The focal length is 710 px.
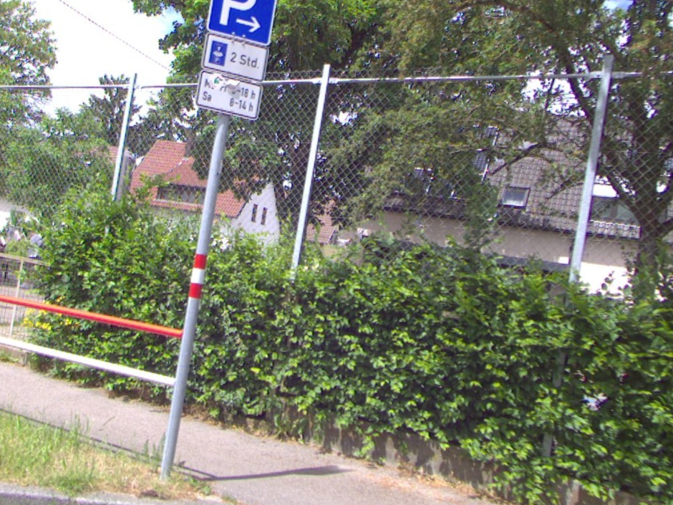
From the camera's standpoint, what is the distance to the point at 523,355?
5533 millimetres

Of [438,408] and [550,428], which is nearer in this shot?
[550,428]

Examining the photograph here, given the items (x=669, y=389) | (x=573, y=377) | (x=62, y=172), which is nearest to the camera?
(x=669, y=389)

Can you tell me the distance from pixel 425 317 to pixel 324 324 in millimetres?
865

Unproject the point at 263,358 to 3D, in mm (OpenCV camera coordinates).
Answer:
(-671, 911, 6287)

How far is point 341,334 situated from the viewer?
6.13m

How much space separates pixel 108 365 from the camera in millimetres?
6963

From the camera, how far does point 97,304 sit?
7.05 m

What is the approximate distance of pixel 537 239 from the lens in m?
28.6

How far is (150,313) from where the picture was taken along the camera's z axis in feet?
21.9

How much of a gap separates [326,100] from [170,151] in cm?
4863

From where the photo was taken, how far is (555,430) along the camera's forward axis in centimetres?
538

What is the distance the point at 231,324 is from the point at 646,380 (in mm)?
3265

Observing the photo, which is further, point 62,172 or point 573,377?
point 62,172

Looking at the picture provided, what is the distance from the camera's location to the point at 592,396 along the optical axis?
5.41 metres

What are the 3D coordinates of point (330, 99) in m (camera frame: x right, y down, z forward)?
(-0.07, -1.35, 6.53)

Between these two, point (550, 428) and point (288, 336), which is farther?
point (288, 336)

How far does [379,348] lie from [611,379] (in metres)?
1.72

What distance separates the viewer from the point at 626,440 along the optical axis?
5.26m

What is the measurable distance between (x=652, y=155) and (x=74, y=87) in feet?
19.2

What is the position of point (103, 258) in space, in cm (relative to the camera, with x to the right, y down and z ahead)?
(-252, 6, 736)

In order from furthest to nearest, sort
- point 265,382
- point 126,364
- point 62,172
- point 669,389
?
point 62,172, point 126,364, point 265,382, point 669,389

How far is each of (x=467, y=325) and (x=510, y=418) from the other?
2.46 feet
